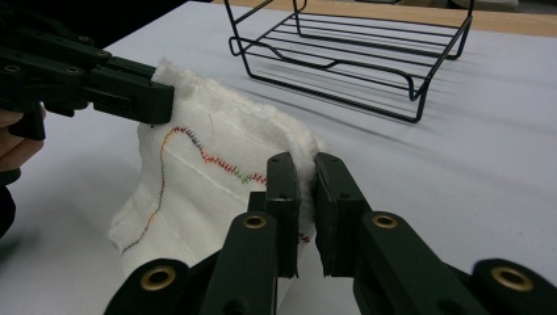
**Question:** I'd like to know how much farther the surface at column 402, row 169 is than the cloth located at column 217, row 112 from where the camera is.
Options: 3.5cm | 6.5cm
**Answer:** 6.5cm

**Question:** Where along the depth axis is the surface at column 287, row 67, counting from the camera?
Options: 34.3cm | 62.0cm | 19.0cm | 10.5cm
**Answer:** 34.3cm

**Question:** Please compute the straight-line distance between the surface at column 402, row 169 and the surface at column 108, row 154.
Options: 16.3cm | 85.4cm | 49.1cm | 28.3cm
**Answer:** 28.3cm

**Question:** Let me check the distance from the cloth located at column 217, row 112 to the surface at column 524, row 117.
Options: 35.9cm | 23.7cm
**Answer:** 23.7cm

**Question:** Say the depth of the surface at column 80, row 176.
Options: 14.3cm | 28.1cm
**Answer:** 28.1cm

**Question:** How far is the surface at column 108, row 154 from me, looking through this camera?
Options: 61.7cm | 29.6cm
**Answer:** 29.6cm

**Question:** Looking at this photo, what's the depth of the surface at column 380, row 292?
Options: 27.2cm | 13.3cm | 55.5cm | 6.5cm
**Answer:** 6.5cm

